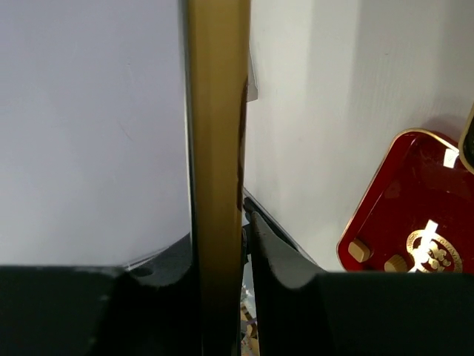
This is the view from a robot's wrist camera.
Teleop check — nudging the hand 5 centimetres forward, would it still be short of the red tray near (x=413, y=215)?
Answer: yes
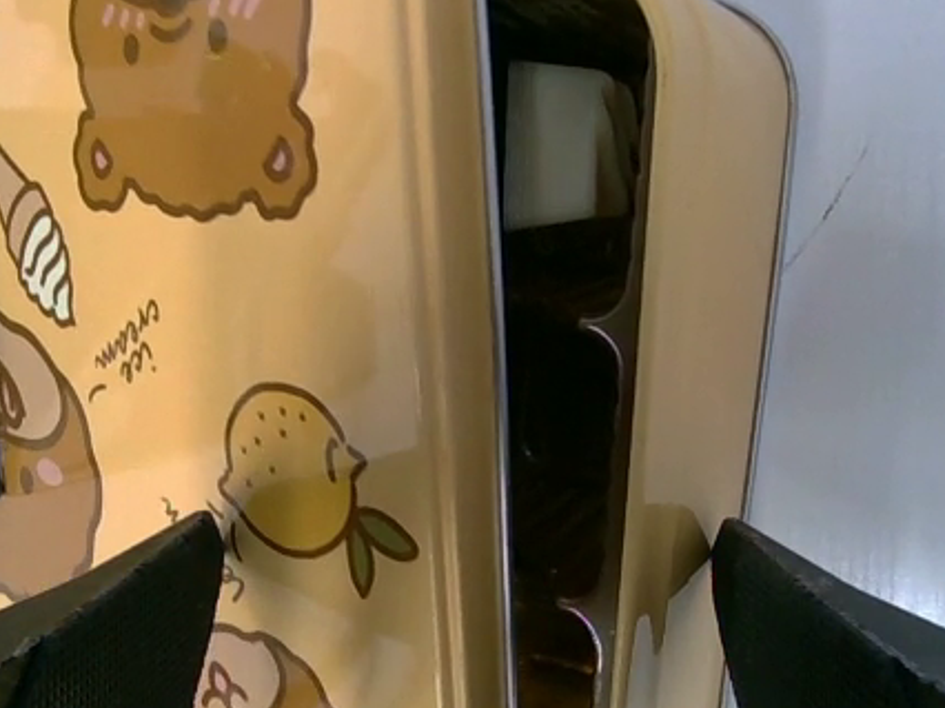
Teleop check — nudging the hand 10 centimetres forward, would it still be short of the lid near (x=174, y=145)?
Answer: no
